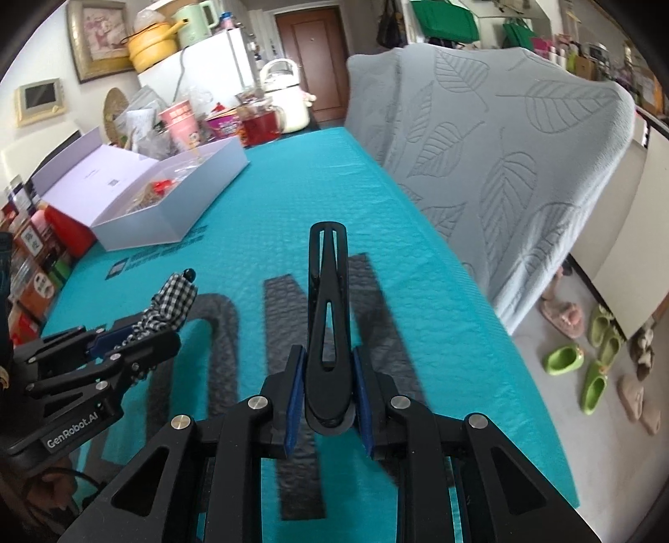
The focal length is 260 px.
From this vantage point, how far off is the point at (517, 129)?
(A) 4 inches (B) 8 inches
(B)
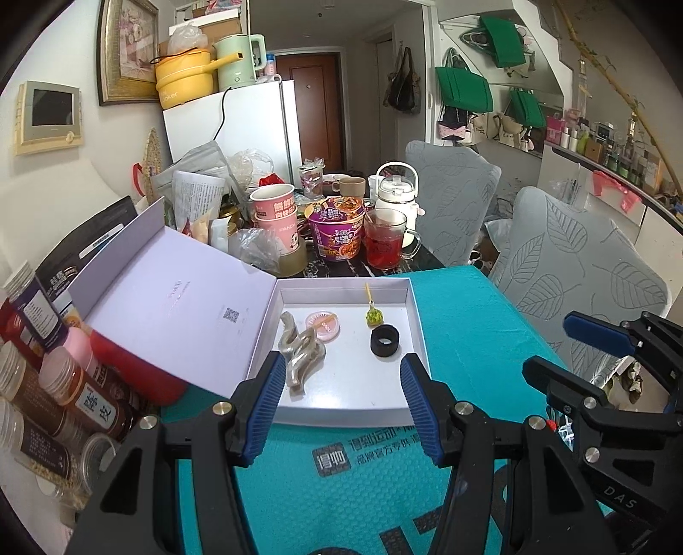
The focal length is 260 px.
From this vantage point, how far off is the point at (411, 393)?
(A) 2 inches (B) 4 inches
(B)
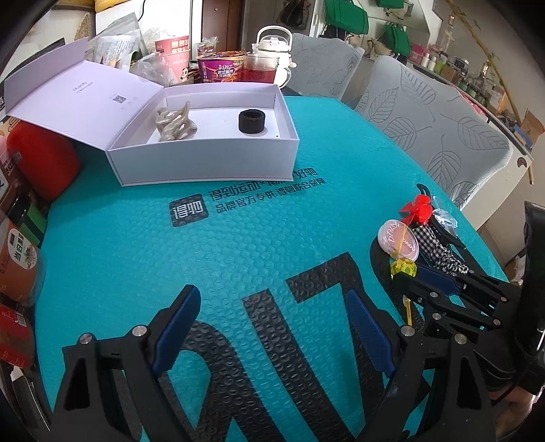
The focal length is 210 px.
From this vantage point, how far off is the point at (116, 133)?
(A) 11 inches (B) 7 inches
(B)
